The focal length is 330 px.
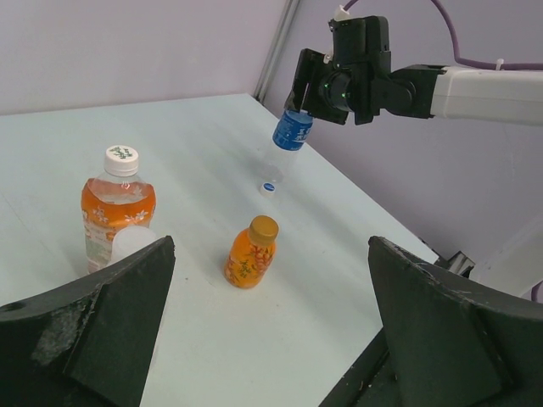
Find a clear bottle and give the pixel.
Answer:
(131,242)

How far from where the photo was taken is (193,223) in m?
0.571

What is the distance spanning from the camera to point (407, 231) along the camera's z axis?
0.789 metres

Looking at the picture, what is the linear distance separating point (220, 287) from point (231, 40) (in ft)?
2.107

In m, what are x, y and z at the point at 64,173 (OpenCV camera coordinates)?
(-0.351, -0.054, 0.547)

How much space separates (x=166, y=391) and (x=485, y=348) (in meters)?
0.400

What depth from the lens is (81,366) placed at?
0.079 m

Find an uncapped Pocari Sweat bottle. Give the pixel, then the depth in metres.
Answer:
(293, 131), 0.603 metres

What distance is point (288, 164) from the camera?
0.696m

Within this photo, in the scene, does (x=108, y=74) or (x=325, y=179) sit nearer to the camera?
(x=108, y=74)

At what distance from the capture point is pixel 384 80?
0.425m

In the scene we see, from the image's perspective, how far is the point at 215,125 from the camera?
2.670 feet

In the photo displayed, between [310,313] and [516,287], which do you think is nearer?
[516,287]

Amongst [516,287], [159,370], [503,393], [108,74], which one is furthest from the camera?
[108,74]

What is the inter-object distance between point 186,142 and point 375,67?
44.1cm

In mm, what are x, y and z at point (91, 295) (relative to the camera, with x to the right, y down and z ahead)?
(-47, 23, 85)

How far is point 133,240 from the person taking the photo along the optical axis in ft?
0.798

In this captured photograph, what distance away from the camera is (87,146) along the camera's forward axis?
0.609 metres

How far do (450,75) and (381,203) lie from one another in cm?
54.2
